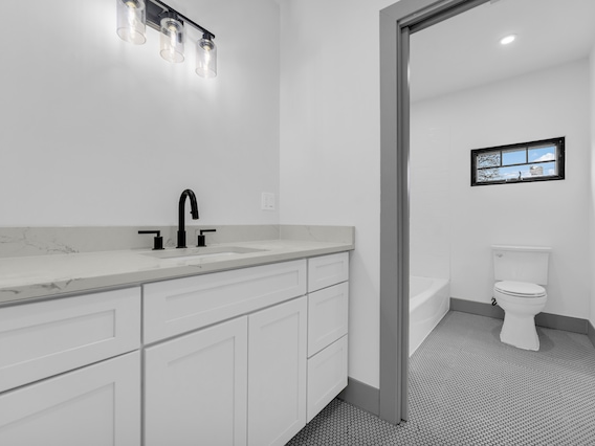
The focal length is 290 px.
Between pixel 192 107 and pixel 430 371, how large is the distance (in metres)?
2.17

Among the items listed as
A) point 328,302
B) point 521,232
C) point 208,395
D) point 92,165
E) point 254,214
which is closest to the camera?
point 208,395

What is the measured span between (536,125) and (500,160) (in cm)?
42

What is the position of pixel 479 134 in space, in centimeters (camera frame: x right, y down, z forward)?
(193, -94, 298)

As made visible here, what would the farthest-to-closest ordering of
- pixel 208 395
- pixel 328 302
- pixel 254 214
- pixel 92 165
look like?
pixel 254 214 > pixel 328 302 > pixel 92 165 > pixel 208 395

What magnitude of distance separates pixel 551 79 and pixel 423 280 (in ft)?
7.43

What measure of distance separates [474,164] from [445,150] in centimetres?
34

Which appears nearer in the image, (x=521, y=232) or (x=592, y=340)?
(x=592, y=340)

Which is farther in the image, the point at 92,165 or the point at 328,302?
the point at 328,302

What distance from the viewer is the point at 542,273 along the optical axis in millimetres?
2544

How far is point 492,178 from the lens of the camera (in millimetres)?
2893

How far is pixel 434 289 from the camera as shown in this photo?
2717mm

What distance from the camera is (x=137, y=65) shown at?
1.29 metres

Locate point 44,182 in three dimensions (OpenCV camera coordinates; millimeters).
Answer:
(-911, -145, 1060)

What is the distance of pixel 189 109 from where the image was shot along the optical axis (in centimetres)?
148

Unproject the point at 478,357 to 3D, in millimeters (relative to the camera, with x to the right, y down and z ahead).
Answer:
(1332, 991, 2066)

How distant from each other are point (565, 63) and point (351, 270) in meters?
2.91

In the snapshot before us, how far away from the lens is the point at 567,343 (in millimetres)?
2255

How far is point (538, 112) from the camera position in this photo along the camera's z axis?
8.74 feet

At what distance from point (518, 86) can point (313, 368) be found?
3274 millimetres

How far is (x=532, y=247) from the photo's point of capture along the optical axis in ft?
8.59

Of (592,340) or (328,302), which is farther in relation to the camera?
(592,340)

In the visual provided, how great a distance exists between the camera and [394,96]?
1.39m
